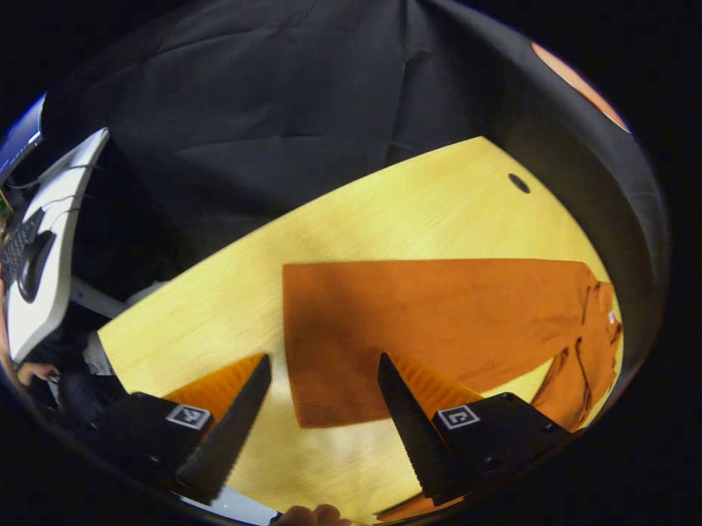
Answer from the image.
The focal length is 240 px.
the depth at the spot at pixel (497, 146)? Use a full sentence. In camera coordinates, the spot at pixel (497, 146) has a depth of 16.5 in.
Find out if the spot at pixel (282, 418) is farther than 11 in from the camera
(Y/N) N.
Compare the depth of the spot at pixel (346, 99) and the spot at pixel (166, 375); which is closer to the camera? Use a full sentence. Of the spot at pixel (346, 99) and the spot at pixel (166, 375), nearest the camera position is the spot at pixel (166, 375).
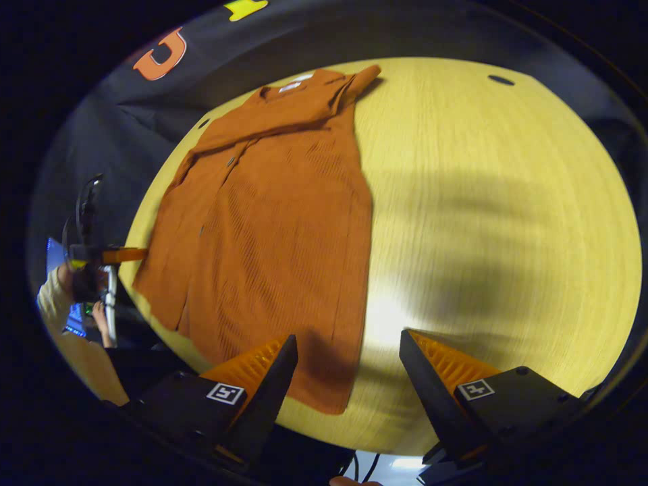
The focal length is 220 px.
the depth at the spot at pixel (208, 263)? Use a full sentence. In camera coordinates, the spot at pixel (208, 263) has a depth of 8.4 in.
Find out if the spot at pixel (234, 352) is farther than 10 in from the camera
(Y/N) N.
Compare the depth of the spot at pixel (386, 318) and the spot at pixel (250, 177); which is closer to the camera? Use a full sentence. Of the spot at pixel (386, 318) and the spot at pixel (250, 177), nearest the camera position is the spot at pixel (386, 318).
